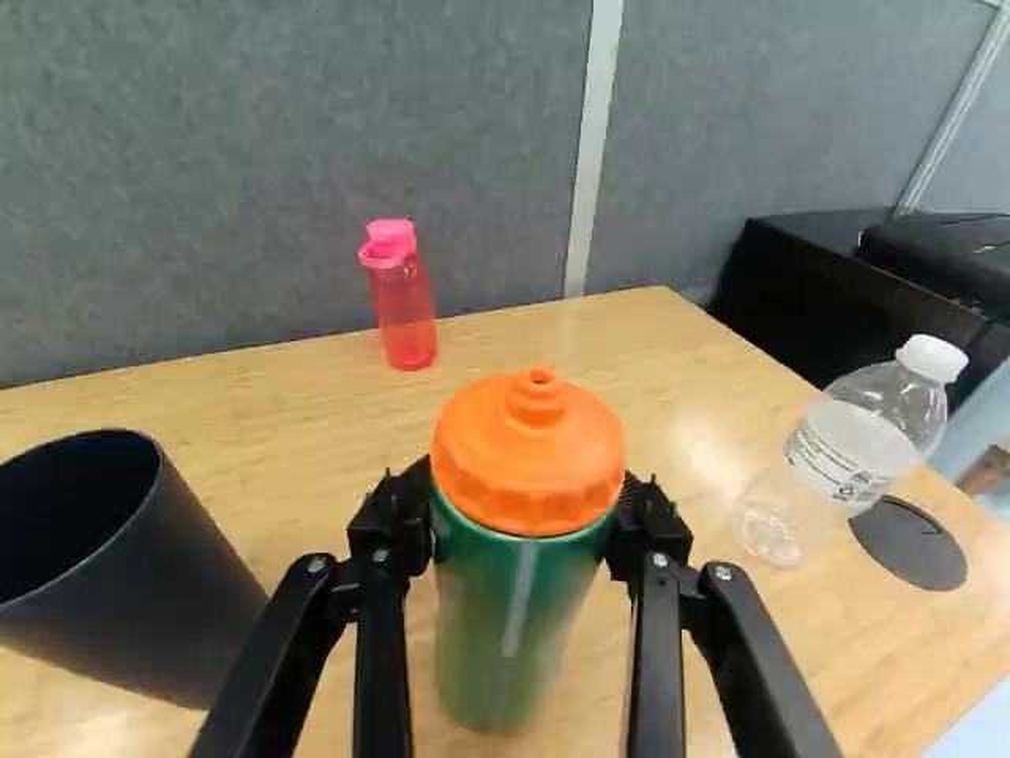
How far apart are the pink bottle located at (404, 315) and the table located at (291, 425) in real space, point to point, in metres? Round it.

0.17 metres

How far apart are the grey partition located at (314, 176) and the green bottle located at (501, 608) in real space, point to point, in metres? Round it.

0.52 metres

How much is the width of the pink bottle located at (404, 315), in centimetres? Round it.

6 centimetres

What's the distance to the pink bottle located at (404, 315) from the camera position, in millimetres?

424 millimetres

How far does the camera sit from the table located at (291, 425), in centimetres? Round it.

41 centimetres

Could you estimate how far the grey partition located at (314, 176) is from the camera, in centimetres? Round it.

45 centimetres

